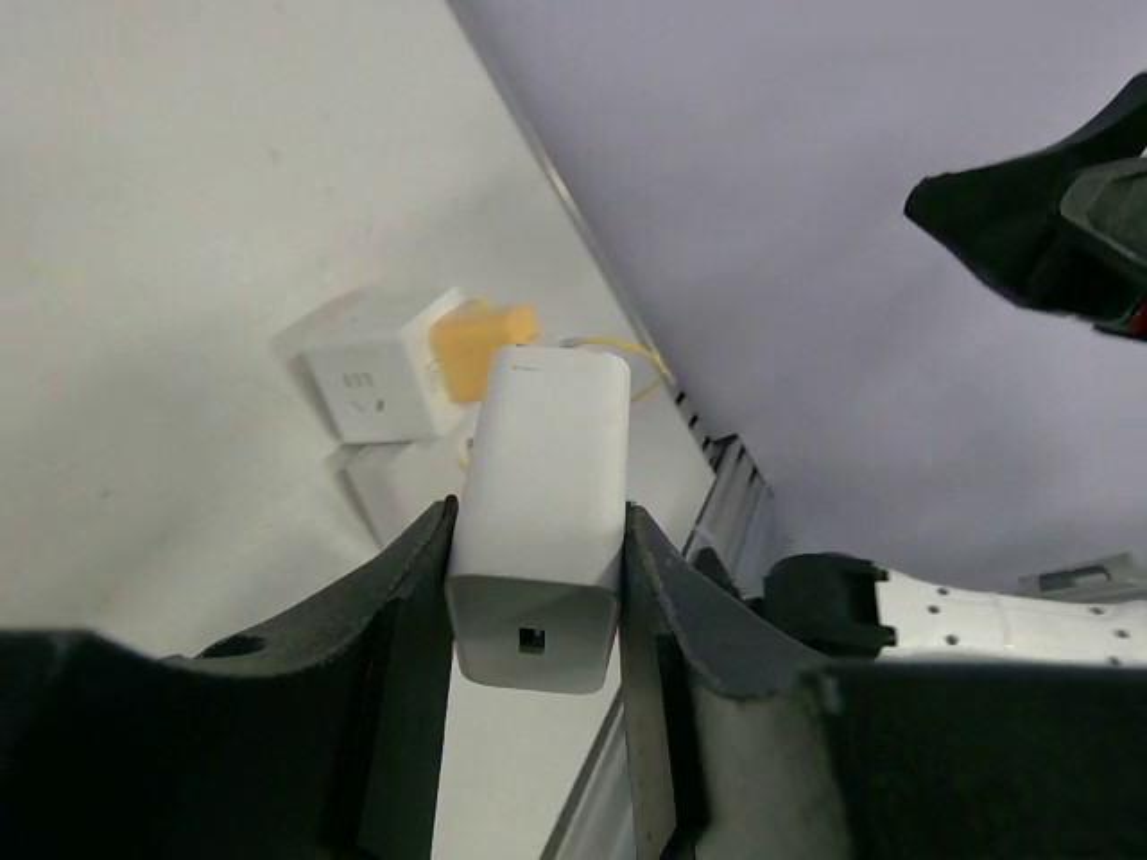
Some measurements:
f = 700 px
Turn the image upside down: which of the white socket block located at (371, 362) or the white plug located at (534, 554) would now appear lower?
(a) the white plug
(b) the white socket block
(b) the white socket block

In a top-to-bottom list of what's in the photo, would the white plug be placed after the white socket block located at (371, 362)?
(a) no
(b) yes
(b) yes

